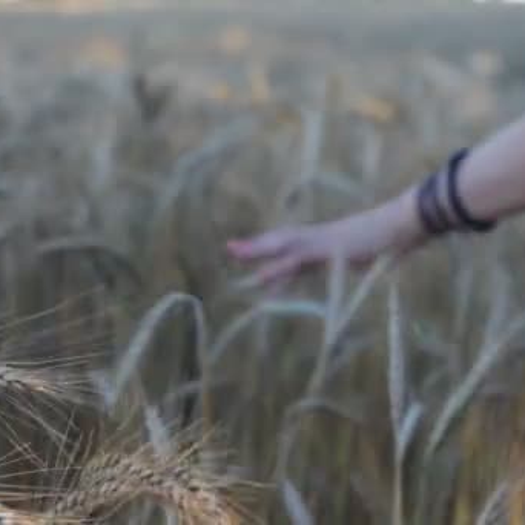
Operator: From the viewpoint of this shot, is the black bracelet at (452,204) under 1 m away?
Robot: No.
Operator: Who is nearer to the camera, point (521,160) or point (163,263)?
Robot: Point (521,160).
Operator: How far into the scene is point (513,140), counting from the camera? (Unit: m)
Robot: 1.66 m.
